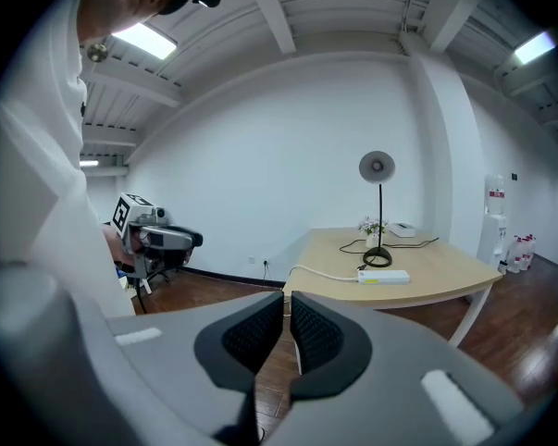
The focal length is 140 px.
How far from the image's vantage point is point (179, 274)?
85.25 inches

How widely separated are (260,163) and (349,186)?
85.2 centimetres

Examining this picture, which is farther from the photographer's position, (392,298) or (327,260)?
(327,260)

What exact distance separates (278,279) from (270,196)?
0.975 metres

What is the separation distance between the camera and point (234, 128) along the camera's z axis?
129.2 cm

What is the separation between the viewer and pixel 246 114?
4.001 feet

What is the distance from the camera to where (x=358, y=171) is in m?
1.044

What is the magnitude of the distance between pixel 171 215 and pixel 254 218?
151.0cm

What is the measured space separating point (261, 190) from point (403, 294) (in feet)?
4.305

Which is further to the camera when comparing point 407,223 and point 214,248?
point 214,248

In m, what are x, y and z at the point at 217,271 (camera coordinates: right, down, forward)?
(-0.900, 0.710, 1.909)

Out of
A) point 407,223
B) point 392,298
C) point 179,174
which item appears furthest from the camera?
point 179,174

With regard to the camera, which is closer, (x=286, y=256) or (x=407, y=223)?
(x=407, y=223)

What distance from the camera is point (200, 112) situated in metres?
1.368

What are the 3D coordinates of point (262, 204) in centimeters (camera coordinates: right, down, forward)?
(-16.9, -18.3, 140.3)

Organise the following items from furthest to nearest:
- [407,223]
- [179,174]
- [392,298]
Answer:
[179,174]
[407,223]
[392,298]

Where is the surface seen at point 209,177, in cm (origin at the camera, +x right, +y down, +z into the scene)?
(-82.1, -54.0, 152.5)

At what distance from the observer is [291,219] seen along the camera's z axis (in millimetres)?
1340

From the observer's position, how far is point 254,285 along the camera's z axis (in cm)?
177.8

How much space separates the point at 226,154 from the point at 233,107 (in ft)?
1.735

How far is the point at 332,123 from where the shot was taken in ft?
3.331

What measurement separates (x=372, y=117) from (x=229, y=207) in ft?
5.465

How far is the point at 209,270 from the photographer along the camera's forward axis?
77.61 inches
